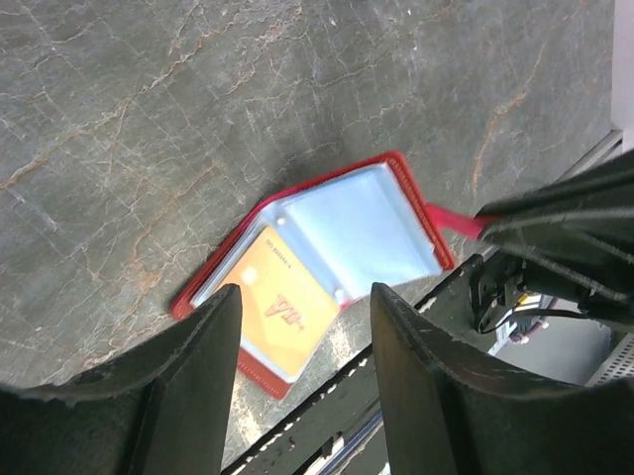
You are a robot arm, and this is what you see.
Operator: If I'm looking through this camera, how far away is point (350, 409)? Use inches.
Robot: 13.0 in.
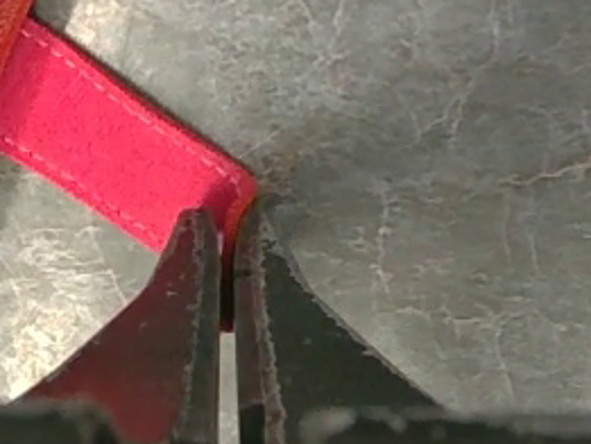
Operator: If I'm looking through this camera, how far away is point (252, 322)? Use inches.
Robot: 4.1 in.
